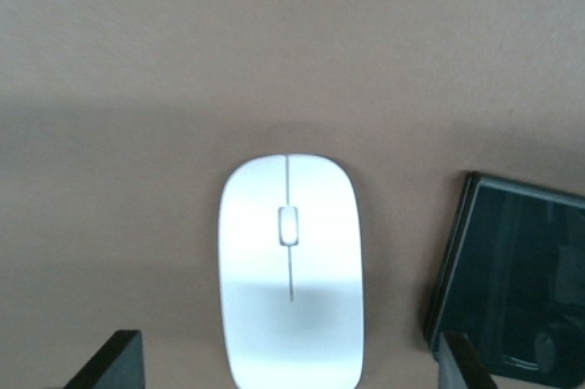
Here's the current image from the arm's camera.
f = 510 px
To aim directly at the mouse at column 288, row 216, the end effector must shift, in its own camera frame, up.
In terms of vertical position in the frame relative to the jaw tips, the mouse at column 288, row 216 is further up.
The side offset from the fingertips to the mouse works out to 0.3 cm to the left.
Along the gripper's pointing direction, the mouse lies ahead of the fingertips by 3.8 cm.
